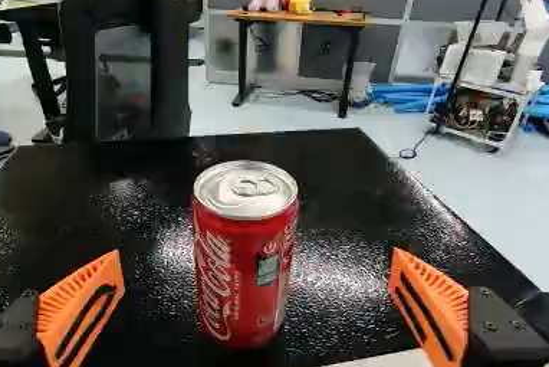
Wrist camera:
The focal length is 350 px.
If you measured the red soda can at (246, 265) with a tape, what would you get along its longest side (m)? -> Probably 0.115 metres.
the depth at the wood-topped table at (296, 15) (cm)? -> It's about 253.8 centimetres away.
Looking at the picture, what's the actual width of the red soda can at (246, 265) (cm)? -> Around 5.4 centimetres, I'd say.
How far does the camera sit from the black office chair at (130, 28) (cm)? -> Its depth is about 57.0 centimetres.
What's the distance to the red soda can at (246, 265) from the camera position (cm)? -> 17.6 centimetres or so.
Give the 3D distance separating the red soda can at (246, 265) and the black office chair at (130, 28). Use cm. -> 53.6 centimetres or so.
